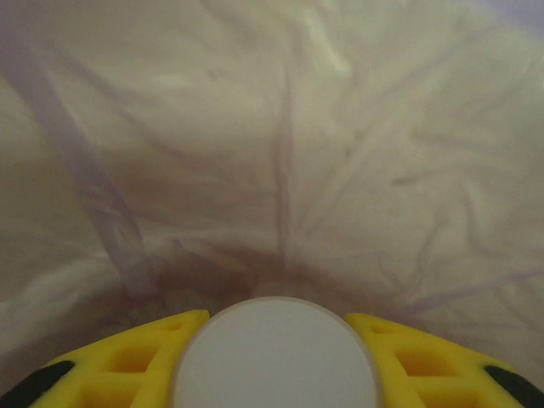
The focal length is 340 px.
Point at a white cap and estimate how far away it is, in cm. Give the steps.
Location: (270, 352)
Opposite edges: (185, 352), (369, 352)
Span in pixels = 369 - 185 = 184 px
Physical span ~ 3.4 cm
Depth = focal length * physical span / span in pixels = 340 * 3.4 / 184 = 6.3 cm
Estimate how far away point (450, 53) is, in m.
0.074
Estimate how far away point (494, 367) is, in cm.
6.2
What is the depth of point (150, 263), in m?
0.196
